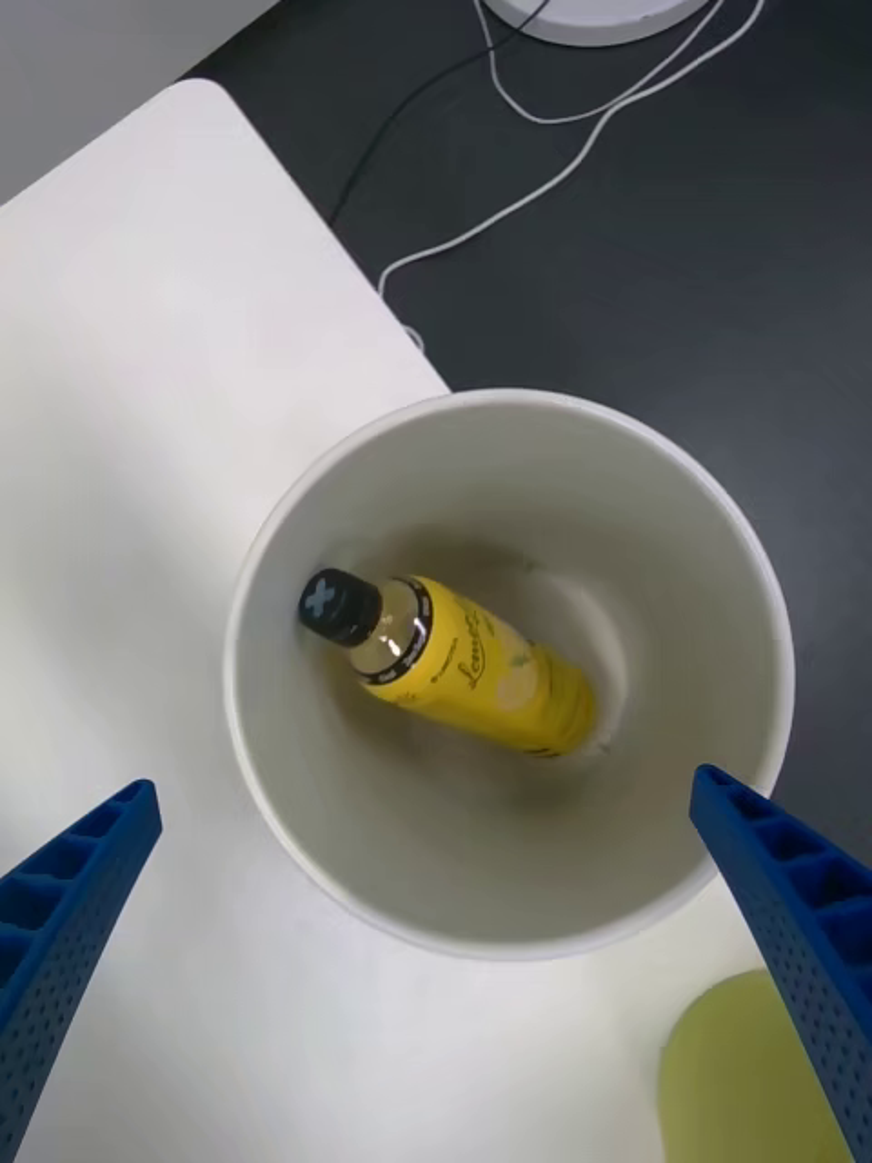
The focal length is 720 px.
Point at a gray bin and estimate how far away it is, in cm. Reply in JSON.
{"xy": [257, 727], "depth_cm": 28.4}
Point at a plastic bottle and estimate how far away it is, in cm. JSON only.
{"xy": [453, 662], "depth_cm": 33.3}
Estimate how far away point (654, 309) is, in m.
1.306
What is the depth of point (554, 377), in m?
1.312
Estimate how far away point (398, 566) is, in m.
0.419
